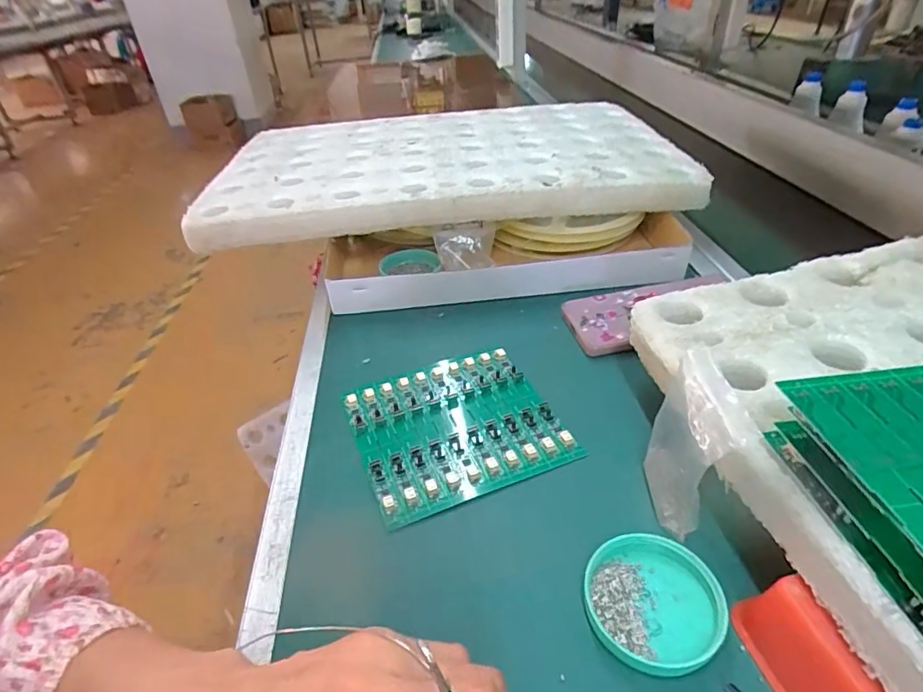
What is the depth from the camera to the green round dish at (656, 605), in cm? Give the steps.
Edges: (584, 604), (727, 604)
Actual size across the line of sight ≈ 7.3 cm
Size in the image = 727 − 584 = 143 px
Focal length ≈ 520 px
Depth = focal length × actual size / size in the image = 520 × 7.3 / 143 = 26.5 cm
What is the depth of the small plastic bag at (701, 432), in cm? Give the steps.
Edges: (704, 347), (680, 539)
Actual size across the line of sight ≈ 10.8 cm
Size in the image = √((704 − 680)² + (539 − 347)²) = 193 px
Depth = focal length × actual size / size in the image = 520 × 10.8 / 193 = 29.1 cm
